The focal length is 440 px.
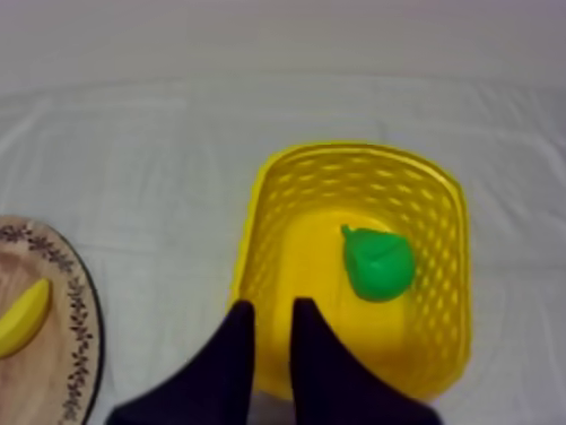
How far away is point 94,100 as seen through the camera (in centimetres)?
52.9

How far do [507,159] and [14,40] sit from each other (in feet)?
2.13

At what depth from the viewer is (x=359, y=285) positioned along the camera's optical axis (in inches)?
15.12

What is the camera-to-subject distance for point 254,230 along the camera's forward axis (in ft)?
1.11

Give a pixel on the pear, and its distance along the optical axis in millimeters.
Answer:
[377, 261], 372 millimeters

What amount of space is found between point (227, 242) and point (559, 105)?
1.586 feet

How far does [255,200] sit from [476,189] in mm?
270

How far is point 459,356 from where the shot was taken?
0.939 ft

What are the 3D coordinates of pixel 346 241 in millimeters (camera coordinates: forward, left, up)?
(410, -59, -27)

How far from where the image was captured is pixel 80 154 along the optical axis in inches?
19.40

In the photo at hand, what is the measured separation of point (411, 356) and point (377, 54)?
36.0 cm

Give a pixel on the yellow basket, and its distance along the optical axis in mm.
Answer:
(349, 153), 370 mm

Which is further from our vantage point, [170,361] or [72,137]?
[72,137]

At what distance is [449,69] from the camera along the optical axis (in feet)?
1.73

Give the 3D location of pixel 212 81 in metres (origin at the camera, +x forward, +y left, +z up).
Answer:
(0.534, 0.089, 0.165)

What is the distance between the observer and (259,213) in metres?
0.35

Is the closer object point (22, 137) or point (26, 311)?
point (26, 311)

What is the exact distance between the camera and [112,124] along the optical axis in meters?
0.51

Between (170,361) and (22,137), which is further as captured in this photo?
(22,137)
